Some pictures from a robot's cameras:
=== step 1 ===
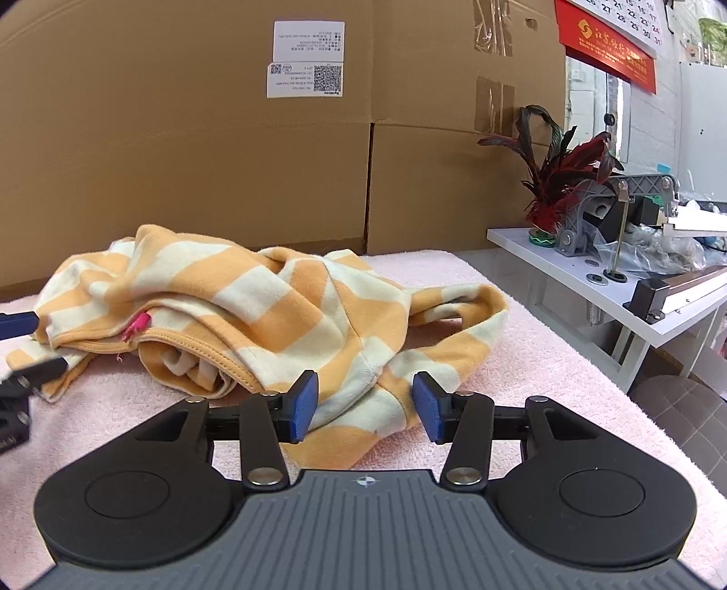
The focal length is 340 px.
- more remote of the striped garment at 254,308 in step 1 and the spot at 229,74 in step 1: spot at 229,74 in step 1
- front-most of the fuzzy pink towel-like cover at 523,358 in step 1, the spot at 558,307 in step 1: fuzzy pink towel-like cover at 523,358 in step 1
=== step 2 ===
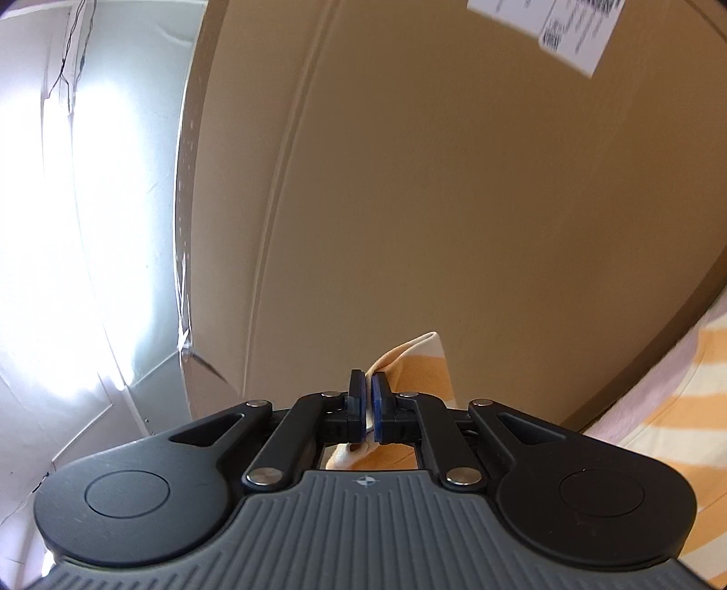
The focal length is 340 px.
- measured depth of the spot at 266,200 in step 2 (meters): 0.284
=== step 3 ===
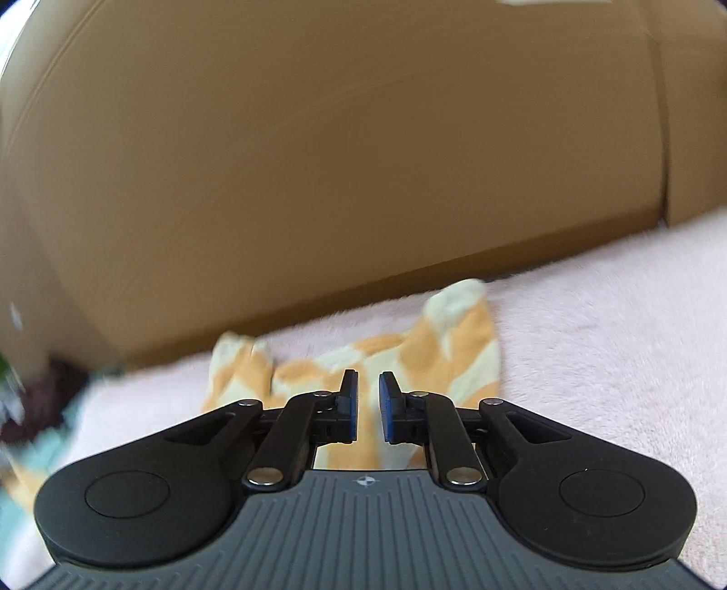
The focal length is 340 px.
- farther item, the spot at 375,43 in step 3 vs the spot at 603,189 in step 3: spot at 603,189 in step 3
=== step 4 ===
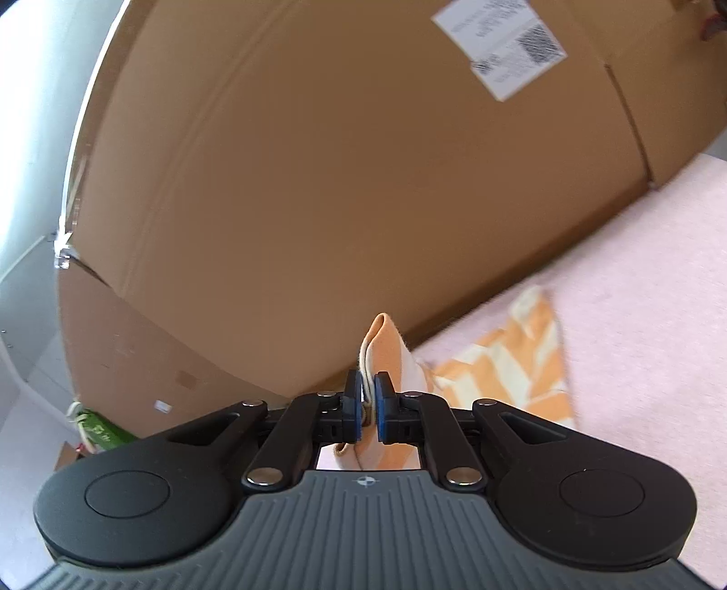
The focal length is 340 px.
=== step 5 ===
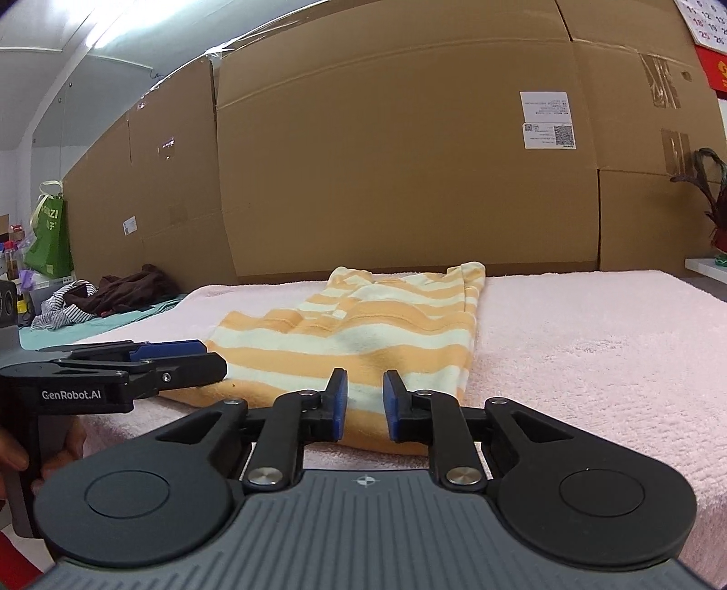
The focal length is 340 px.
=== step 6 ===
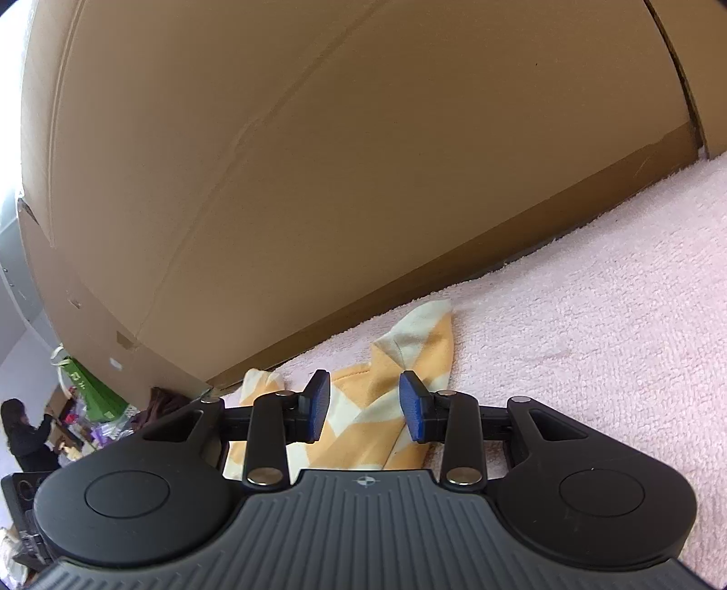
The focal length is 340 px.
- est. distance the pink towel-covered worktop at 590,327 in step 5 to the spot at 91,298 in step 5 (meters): 0.925
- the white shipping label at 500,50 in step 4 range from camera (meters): 0.212
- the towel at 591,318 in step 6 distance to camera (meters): 0.127
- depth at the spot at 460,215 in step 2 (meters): 0.222
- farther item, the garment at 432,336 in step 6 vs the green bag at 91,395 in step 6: green bag
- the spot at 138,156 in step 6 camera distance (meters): 0.188
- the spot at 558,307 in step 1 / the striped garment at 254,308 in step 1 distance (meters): 0.488
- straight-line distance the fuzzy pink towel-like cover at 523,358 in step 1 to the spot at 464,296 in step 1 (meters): 0.068
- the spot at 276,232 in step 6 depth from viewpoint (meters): 0.213
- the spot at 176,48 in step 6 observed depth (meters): 0.128
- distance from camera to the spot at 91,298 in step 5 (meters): 0.611
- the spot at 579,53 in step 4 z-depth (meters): 0.198
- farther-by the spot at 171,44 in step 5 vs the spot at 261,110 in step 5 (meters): 0.659
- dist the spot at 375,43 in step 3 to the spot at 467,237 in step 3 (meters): 0.156
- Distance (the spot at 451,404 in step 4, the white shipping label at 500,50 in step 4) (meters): 0.345
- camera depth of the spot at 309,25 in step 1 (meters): 0.254
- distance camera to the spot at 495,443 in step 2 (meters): 0.069
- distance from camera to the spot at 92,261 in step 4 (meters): 0.424
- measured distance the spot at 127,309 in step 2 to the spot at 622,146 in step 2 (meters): 1.569
